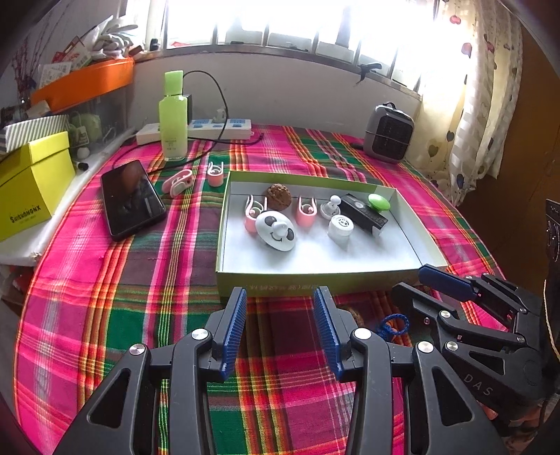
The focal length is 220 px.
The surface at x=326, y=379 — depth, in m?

0.134 m, roughly.

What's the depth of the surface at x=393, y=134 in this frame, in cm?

It's roughly 40.4 cm from the lens.

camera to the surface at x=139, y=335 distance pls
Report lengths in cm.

It's 13.2 cm away.

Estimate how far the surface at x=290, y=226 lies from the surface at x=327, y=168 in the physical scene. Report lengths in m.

Roughly 0.187 m.

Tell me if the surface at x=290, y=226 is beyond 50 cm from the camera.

No.

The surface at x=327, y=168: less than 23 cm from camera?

No.

